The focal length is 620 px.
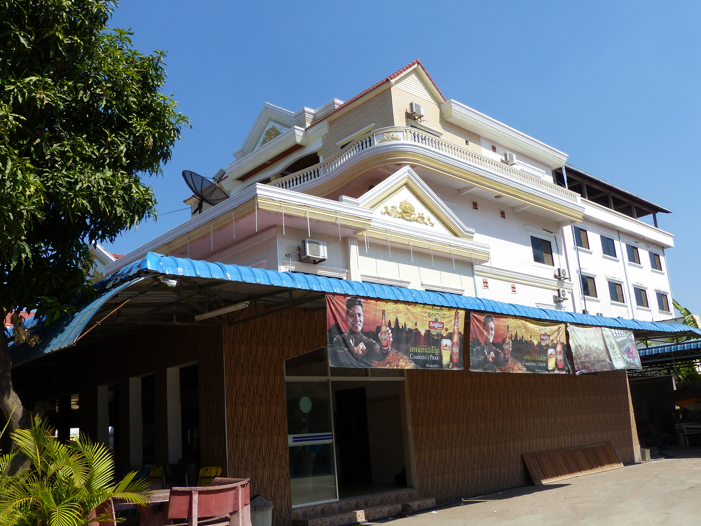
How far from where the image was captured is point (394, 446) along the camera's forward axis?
14813 millimetres

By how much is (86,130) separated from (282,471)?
6.00m

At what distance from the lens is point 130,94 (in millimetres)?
8505

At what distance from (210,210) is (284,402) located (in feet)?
20.9

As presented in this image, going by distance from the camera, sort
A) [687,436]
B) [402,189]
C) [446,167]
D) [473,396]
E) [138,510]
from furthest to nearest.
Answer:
[687,436] → [446,167] → [402,189] → [473,396] → [138,510]

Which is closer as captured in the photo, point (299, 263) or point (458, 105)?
point (299, 263)

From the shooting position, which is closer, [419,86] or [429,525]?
[429,525]

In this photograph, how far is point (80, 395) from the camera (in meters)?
14.1

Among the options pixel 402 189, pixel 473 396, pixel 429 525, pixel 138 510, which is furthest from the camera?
pixel 402 189

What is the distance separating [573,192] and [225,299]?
75.1 ft

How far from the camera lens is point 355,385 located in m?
15.6

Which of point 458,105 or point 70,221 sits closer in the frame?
point 70,221

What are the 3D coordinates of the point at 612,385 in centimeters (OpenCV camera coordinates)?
(838, 390, 2000)

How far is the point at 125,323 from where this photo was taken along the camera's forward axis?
10806mm

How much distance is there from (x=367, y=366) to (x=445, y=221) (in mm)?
9027

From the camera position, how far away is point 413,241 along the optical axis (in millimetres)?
16416

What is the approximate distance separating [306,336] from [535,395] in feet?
26.3

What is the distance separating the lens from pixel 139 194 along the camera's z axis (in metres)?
8.44

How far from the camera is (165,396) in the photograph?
1105 cm

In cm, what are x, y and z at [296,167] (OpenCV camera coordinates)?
(-220, -394, 2570)

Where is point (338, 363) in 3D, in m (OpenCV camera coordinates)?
(-0.18, 1.48, 9.19)

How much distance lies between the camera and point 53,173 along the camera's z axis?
24.5 feet

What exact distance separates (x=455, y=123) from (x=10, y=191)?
19690 mm
